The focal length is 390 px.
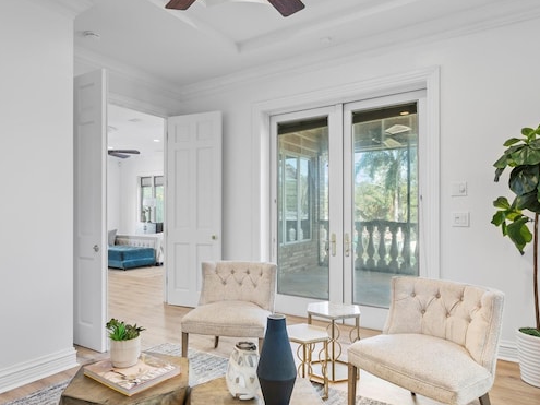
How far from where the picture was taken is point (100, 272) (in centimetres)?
310

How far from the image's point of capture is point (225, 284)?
123 inches

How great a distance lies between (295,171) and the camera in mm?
4341

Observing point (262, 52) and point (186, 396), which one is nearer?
point (186, 396)

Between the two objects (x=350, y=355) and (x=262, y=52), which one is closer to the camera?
(x=350, y=355)

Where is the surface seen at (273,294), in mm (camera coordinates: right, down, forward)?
(24, 710, 3017)

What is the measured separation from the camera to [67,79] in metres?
2.91

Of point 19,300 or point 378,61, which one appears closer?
point 19,300

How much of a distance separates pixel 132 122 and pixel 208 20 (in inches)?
144

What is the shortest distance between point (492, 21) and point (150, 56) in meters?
3.09

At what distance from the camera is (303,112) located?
425 cm

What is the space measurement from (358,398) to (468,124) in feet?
7.50

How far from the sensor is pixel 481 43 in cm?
321

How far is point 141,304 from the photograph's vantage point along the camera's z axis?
16.0 ft

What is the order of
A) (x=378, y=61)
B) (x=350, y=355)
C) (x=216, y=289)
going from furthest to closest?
1. (x=378, y=61)
2. (x=216, y=289)
3. (x=350, y=355)

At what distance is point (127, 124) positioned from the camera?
22.2ft

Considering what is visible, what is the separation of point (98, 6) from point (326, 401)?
324 cm

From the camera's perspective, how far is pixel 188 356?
3.06 meters

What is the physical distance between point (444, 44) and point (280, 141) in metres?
1.84

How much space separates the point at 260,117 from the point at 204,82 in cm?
92

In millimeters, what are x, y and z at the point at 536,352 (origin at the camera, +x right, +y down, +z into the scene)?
(1731, 975, 2586)

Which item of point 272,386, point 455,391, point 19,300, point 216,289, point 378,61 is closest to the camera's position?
point 272,386

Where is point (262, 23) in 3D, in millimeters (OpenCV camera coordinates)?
(-71, -1602, 3544)
